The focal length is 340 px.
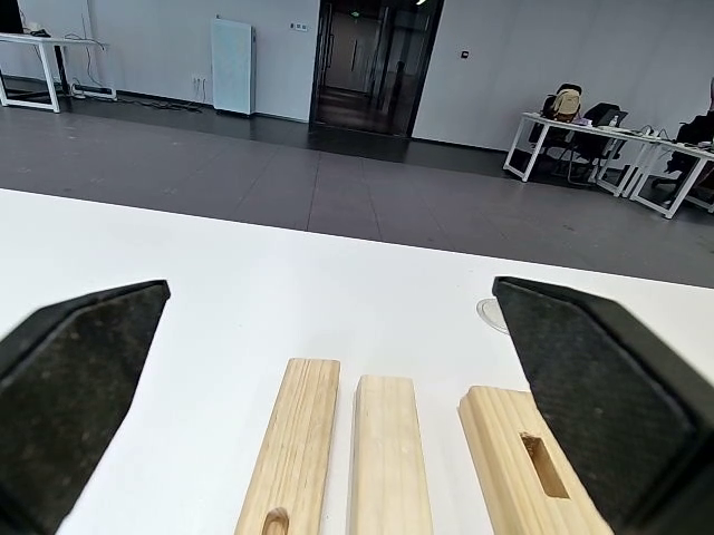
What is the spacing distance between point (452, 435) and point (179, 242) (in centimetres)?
35.7

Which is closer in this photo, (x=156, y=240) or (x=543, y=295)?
(x=543, y=295)

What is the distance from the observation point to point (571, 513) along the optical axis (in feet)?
0.561

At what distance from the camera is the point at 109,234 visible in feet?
1.291

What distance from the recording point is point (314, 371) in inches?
9.43

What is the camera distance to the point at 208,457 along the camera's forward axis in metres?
0.191

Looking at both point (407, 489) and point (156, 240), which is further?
point (156, 240)

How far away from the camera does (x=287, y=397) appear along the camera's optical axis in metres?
0.219

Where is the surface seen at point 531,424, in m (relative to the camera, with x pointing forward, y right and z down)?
(0.216, 0.114, 0.091)

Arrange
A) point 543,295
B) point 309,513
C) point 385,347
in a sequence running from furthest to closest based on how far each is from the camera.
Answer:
1. point 385,347
2. point 309,513
3. point 543,295

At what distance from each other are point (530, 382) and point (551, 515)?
0.465ft

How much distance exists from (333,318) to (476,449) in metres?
0.163

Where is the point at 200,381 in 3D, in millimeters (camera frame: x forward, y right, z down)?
(235, -106, 70)

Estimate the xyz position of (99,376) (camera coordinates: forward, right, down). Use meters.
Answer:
(0.068, -0.051, 0.019)

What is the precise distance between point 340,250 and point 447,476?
30.5 cm

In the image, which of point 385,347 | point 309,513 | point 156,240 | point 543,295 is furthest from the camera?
point 156,240

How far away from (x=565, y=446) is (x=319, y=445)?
15.0 cm

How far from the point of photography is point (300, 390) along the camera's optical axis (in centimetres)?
22.4

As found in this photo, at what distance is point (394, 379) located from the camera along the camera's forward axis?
23.8 centimetres

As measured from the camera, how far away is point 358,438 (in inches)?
7.95

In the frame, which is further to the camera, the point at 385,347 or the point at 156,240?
the point at 156,240

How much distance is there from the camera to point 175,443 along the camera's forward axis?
0.195 meters

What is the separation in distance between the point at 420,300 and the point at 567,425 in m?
0.308
